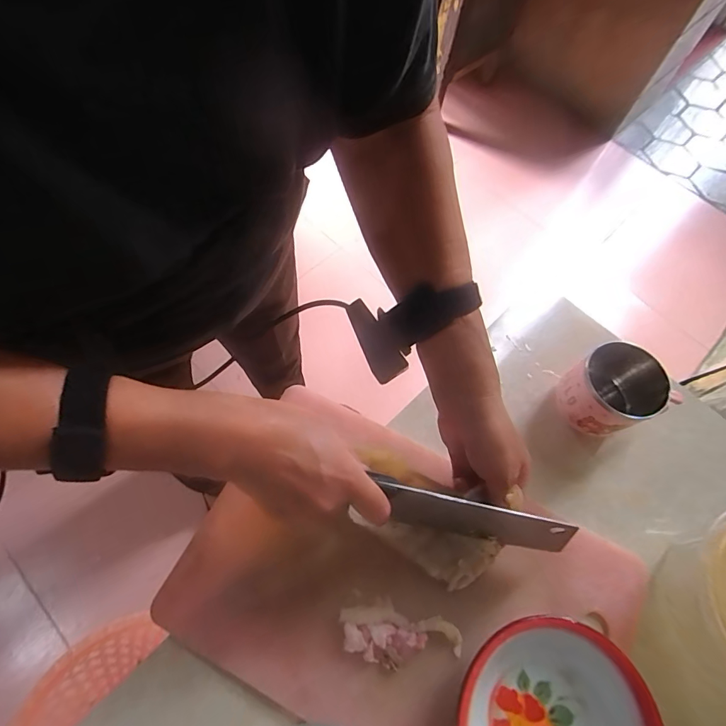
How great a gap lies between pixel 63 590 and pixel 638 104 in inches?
96.70

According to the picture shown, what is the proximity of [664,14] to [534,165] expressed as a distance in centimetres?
54.8

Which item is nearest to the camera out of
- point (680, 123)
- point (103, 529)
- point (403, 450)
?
point (403, 450)

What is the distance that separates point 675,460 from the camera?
0.465 metres

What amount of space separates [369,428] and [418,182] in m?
0.253

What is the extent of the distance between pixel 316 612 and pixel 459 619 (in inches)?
4.88

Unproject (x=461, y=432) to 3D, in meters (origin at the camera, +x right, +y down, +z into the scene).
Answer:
(0.081, 0.056, 0.354)

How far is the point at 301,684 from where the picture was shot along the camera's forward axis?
353 mm

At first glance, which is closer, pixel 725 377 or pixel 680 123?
pixel 725 377

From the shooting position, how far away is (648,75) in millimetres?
1523

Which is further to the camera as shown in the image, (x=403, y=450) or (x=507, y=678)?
(x=403, y=450)

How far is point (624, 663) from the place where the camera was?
13.18 inches

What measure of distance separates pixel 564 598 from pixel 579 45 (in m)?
1.796

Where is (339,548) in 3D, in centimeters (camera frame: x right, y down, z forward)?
(-2.1, 16.9, 39.5)

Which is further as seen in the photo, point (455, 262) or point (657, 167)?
point (657, 167)

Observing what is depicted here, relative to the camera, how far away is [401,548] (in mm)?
395

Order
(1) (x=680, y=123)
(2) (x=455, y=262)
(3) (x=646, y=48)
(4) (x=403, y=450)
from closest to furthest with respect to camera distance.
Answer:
(2) (x=455, y=262)
(4) (x=403, y=450)
(3) (x=646, y=48)
(1) (x=680, y=123)

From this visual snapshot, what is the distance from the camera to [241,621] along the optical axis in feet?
1.211

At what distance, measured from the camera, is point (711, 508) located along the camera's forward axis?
427 millimetres

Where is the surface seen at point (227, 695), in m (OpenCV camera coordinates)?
(-0.112, 0.275, 0.358)

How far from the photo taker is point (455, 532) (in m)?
0.394

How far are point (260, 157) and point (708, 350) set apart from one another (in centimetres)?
158.5

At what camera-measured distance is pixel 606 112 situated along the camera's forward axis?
5.232 ft
